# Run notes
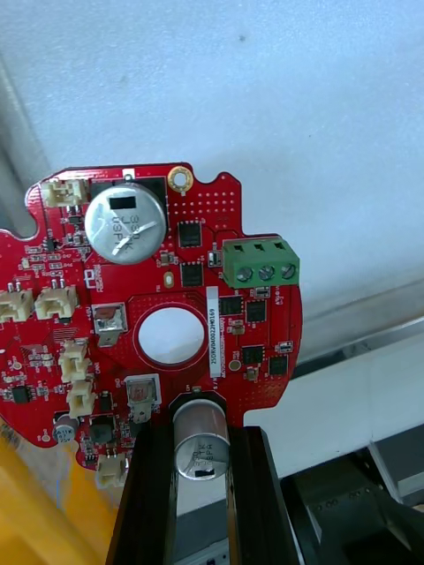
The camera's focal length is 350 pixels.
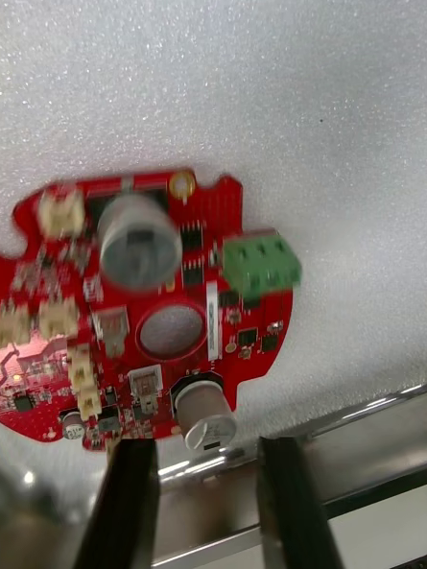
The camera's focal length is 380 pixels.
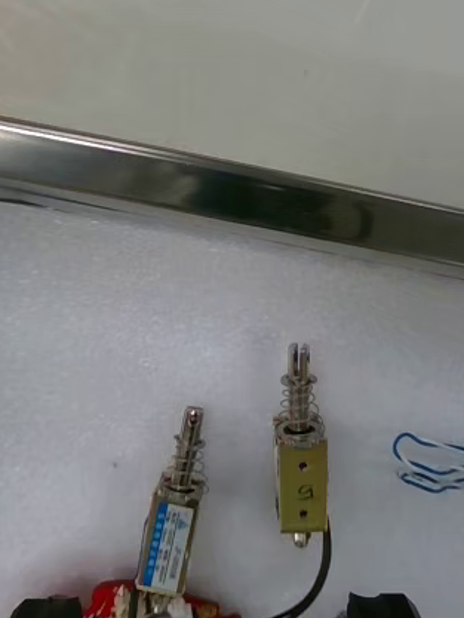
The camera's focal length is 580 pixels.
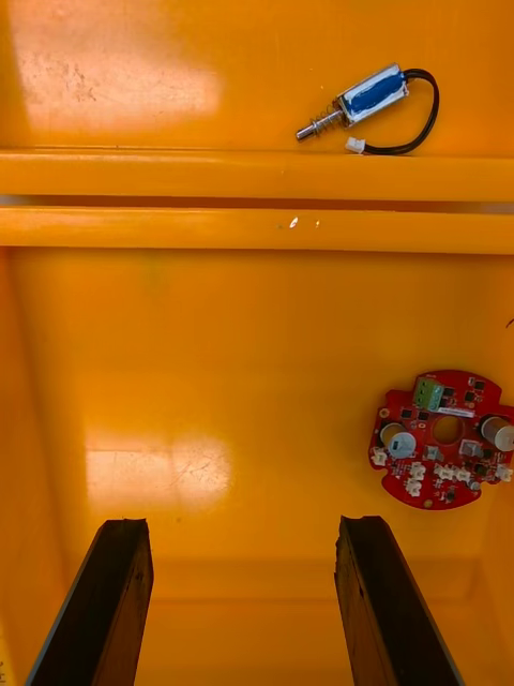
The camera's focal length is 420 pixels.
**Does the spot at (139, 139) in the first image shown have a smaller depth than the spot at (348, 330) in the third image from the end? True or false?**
false

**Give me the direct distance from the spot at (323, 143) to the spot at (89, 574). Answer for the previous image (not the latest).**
6 inches

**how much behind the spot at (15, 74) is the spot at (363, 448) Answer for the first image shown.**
6 inches

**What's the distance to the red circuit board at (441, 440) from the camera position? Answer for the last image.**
10 inches

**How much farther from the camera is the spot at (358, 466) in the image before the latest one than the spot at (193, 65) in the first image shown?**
1 inch

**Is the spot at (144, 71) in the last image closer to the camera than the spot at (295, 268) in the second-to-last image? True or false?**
false

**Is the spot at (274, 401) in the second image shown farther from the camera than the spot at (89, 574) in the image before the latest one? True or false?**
false

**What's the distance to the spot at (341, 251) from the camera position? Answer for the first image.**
8 inches

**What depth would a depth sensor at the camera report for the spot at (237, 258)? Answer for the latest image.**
9 inches

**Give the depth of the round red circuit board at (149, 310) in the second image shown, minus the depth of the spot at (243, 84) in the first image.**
-2 inches

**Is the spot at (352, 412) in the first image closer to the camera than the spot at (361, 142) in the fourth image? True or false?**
false

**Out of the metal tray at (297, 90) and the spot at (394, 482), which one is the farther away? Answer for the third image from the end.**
the spot at (394, 482)

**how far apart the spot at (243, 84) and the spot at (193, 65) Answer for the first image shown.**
1 inch

